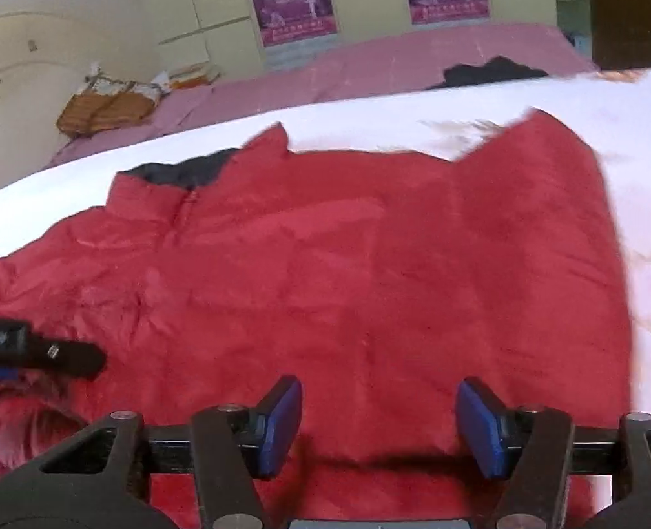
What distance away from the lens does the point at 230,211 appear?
361 millimetres

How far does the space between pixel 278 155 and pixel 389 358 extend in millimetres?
269

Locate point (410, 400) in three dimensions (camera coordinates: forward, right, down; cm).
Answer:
(17.2, 3.1, 5.1)

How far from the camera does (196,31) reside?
2300 mm

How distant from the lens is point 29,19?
141.0 cm

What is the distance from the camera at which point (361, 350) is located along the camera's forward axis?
0.187 meters

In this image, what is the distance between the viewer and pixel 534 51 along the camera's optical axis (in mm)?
1353

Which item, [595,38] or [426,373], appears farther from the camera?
[595,38]

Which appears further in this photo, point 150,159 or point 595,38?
point 595,38

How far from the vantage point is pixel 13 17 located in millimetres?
1324

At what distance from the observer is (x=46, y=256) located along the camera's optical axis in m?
0.389

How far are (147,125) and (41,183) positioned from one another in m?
1.185

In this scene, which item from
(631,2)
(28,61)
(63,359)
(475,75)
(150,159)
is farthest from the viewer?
(631,2)

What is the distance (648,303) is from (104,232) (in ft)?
1.343

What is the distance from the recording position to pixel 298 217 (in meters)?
0.325

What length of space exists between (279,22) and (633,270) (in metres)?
2.384

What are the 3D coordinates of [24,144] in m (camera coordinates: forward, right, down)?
(1.435, -1.082, -0.423)

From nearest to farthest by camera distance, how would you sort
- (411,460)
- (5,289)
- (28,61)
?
(411,460) < (5,289) < (28,61)

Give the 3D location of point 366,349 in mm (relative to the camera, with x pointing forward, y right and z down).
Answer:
(186, 16, 33)

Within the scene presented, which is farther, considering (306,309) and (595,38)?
(595,38)

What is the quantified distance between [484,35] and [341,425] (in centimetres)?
180.1

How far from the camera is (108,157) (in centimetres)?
58.5

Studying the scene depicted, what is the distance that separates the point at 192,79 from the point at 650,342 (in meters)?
2.398
